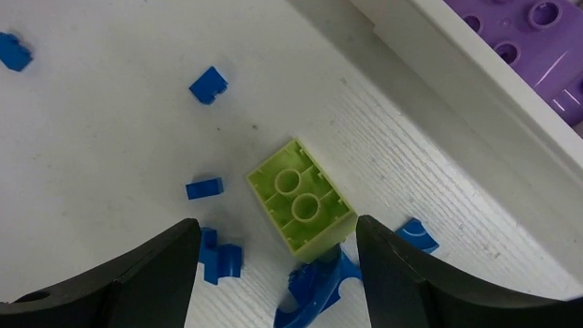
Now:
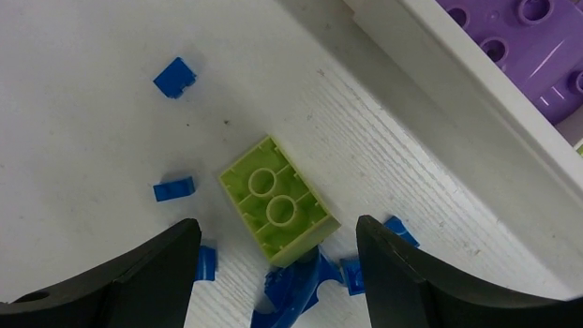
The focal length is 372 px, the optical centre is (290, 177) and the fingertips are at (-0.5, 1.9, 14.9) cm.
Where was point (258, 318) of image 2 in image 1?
[281, 315]
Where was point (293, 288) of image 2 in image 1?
[316, 284]
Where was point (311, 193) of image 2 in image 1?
[334, 191]
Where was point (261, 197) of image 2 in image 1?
[286, 195]
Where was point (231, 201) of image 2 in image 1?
[258, 199]
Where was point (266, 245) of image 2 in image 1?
[291, 239]
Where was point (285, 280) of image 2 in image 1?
[308, 276]
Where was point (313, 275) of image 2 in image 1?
[335, 272]
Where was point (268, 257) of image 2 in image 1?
[293, 251]
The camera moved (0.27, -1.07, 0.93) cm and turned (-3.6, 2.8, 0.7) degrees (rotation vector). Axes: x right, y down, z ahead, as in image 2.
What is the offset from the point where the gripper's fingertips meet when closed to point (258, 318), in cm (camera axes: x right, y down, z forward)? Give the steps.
Same point in image 1: (281, 315)
Lens distortion: small
With the camera's turn undone = (281, 315) rotated by (3.6, -2.8, -0.7) degrees = (265, 289)
Shift in y = 289 - 318 = -29 px
Pixels from centre = 289 - 177 = 112 px
Depth = (focal length · move down - pixels from centre · move ahead) / shift = (372 · (-1.07) - 112 · 0.93) / (-29) = (-398.04 - 104.16) / (-29) = -502.2 / (-29) = 17.3 cm
Right of the camera = (x - centre x) · depth / focal length = (258 - 290) · 17.3 / 372 = -1.5 cm
Down from the camera = (y - centre y) · depth / focal length = (318 - 177) · 17.3 / 372 = 6.6 cm
From the fingertips = (right, down, depth) - fingertips = (-1.5, 6.6, 17.3) - (-0.5, 1.9, 14.9) = (-1.0, 4.7, 2.4) cm
Between the fingers? no
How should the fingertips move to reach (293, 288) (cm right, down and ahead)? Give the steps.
Same point in image 1: (316, 284)
Lens distortion: small
With the camera's turn undone = (316, 284) rotated by (3.6, -2.8, -0.7) degrees = (299, 259)
Shift in y = 259 - 288 = -29 px
Pixels from centre = 259 - 177 = 82 px
Depth = (focal length · move down - pixels from centre · move ahead) / shift = (372 · (-1.07) - 82 · 0.93) / (-29) = (-398.04 - 76.26) / (-29) = -474.3 / (-29) = 16.4 cm
Right of the camera = (x - centre x) · depth / focal length = (293 - 290) · 16.4 / 372 = 0.1 cm
Down from the camera = (y - centre y) · depth / focal length = (288 - 177) · 16.4 / 372 = 4.9 cm
From the fingertips = (right, down, depth) - fingertips = (0.1, 4.9, 16.4) - (-0.5, 1.9, 14.9) = (0.6, 3.0, 1.5) cm
Between the fingers? no
